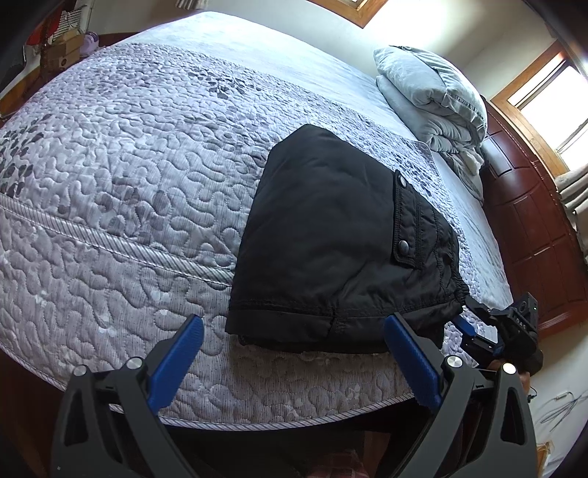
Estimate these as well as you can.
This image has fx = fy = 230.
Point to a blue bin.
Not found

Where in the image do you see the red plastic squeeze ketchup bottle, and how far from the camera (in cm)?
Not in the image

Does the gap between the lens and the folded black pants at pixel (341, 235) exceed 30 centimetres? Write 1 for yes and 0 for no.
0

